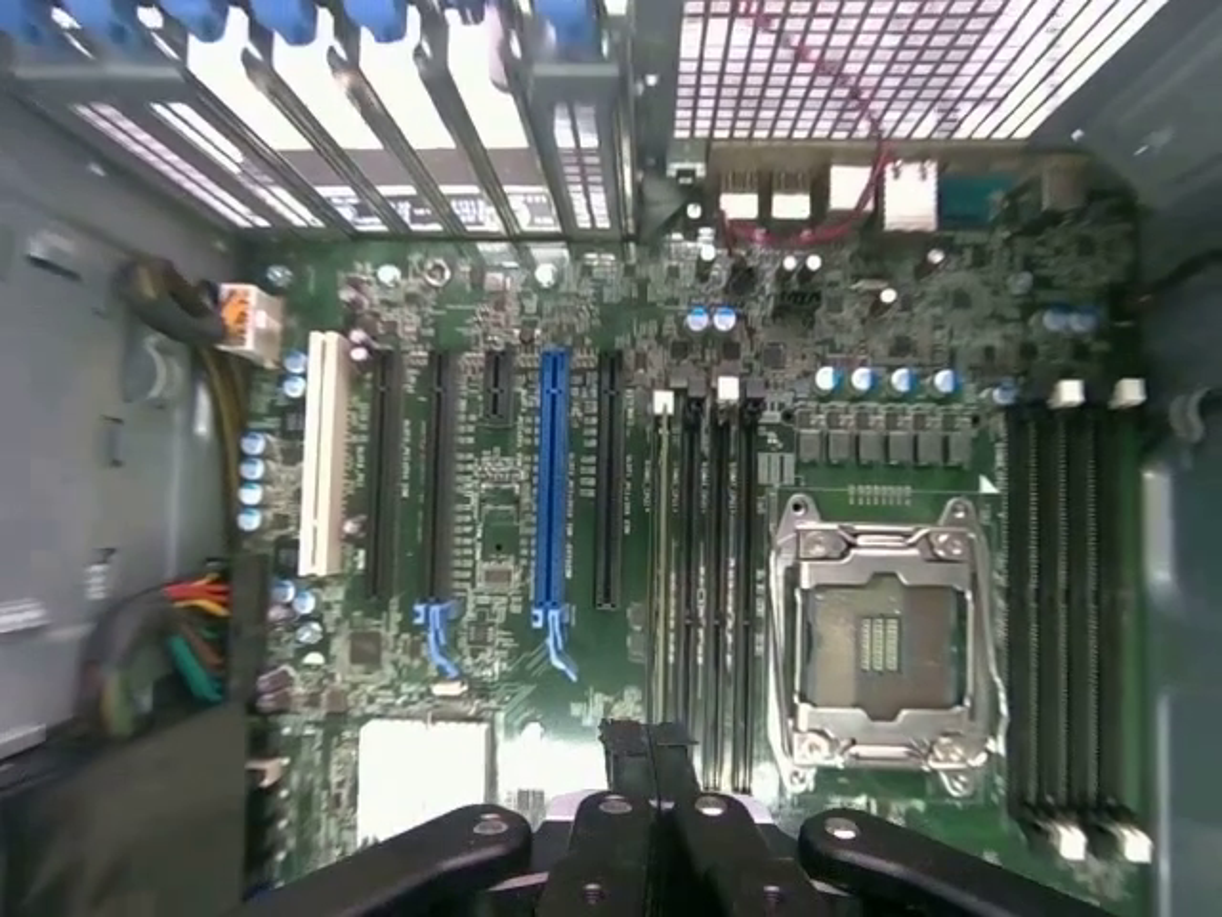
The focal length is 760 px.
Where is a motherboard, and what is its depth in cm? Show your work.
Pixel: (795, 505)
Endpoints: (276, 568), (1137, 554)
Span in the image = √((1137 − 276)² + (568 − 554)²) = 861 px
Real span ≈ 30.6 cm
Distance = focal length × real span ÷ span in the image = 760 × 30.6 ÷ 861 = 27.0 cm
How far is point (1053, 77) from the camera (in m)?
0.201
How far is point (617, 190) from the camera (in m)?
0.233
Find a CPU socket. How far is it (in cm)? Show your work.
Pixel: (884, 679)
Endpoints: (883, 767), (889, 524)
Span in the image = √((889 − 883)² + (767 − 524)²) = 243 px
Real span ≈ 8.4 cm
Distance = focal length × real span ÷ span in the image = 760 × 8.4 ÷ 243 = 26.3 cm
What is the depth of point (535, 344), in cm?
27.7
